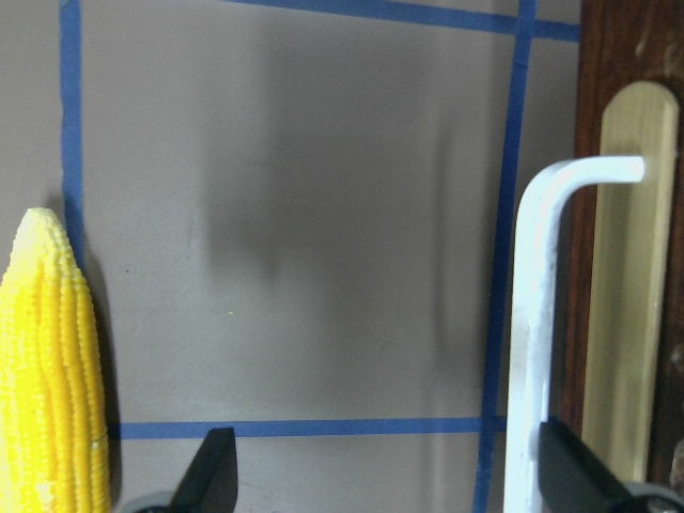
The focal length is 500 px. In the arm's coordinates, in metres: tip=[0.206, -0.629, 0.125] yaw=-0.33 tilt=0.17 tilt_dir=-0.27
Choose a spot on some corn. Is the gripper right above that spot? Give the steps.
Corn: at (48, 374)
Going straight down, the gripper lands at: (328, 333)
Offset right in the image: about -0.135 m
Offset up in the image: about 0.000 m
Image right, in the arm's axes = (cos(yaw), sin(yaw)) = (cos(-0.33), sin(-0.33)) = (0.946, -0.324)
Image up, in the arm's axes = (-sin(yaw), cos(yaw)) = (0.324, 0.946)
Move = offset right * image right + offset up * image up = -0.135 * (0.946, -0.324) + 0.000 * (0.324, 0.946) = (-0.128, 0.044) m
Goal = tip + move = (0.206, -0.629) + (-0.128, 0.044) = (0.078, -0.585) m
Length of the move = sqrt((-0.128)^2 + 0.044^2) = 0.135 m
Lined up (within 0.02 m)? 0.135 >= 0.02, so no
